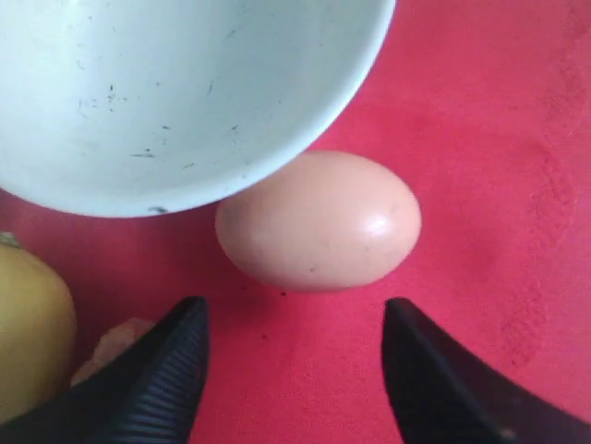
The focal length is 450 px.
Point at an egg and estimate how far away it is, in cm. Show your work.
Position in the image: (329, 224)
Endpoints: (246, 272), (402, 180)
Apparent size = √((402 - 246)² + (272 - 180)²) = 181 px
Physical size ≈ 5.0 cm
Distance = focal length · physical size / apparent size = 450 · 5.0 / 181 = 12.4 cm
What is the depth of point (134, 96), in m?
0.15
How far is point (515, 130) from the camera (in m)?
0.15
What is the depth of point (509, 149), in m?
0.15
